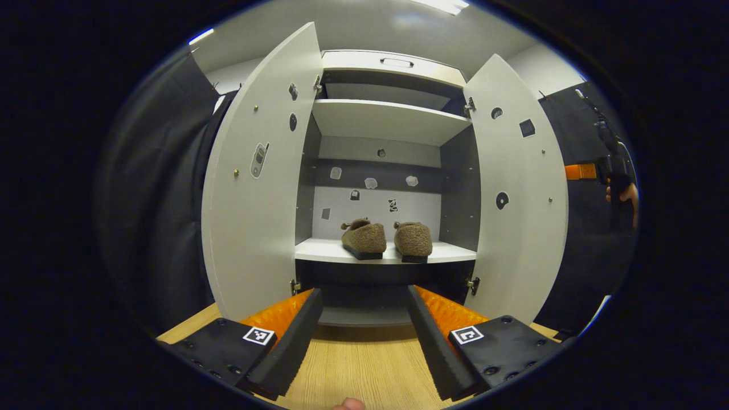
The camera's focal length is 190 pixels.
Tell which is farther away: pixel (x=284, y=295) or pixel (x=308, y=306).
=> Pixel (x=284, y=295)
How distant is pixel (x=266, y=287) from pixel (x=284, y=295)? Answer in metres.
=> ~0.097 metres
Give the depth of pixel (x=511, y=254) relative to the camera. Answer in metres.
=> ~0.300 metres
Pixel (x=250, y=154) or pixel (x=232, y=261), farther from camera?
=> Pixel (x=250, y=154)
How far away from the viewer does pixel (x=360, y=255) sit? Answer in metres.
=> ~0.409 metres
For this image, determine the depth of pixel (x=266, y=287). Answer in metres.
=> ~0.262 metres
